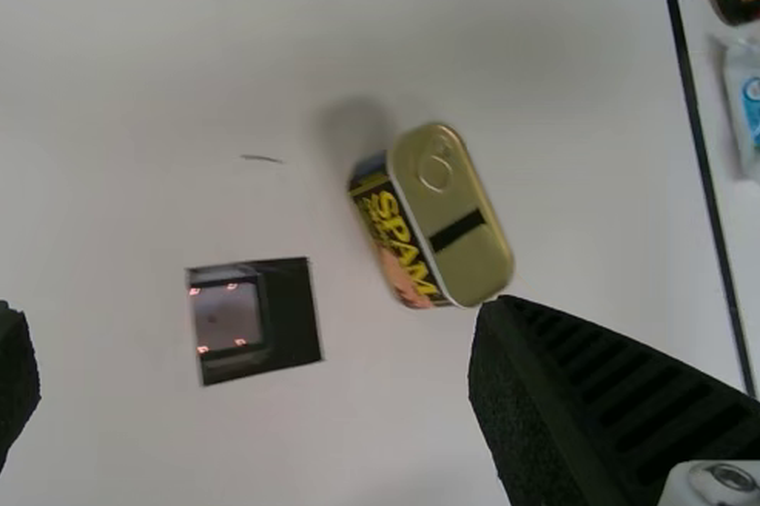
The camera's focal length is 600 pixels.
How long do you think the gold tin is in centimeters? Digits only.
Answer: 9.6
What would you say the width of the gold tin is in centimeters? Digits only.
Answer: 6.8
